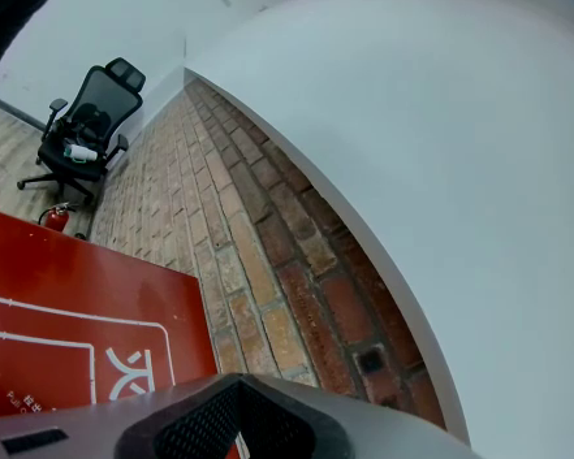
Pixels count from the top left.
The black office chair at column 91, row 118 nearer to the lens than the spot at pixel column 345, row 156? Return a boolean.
False
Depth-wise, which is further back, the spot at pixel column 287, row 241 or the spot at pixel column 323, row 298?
The spot at pixel column 287, row 241
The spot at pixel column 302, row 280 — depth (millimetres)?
339 millimeters
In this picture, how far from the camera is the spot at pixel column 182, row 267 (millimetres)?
468 millimeters
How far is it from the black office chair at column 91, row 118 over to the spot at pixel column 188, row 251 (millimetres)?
1663 millimeters
